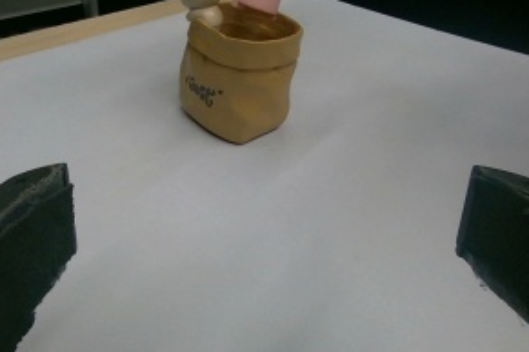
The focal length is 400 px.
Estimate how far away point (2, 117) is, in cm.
28.1
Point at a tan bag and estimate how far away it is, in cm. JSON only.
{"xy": [240, 57], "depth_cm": 24.2}
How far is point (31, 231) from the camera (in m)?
0.069
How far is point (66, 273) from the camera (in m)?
0.188
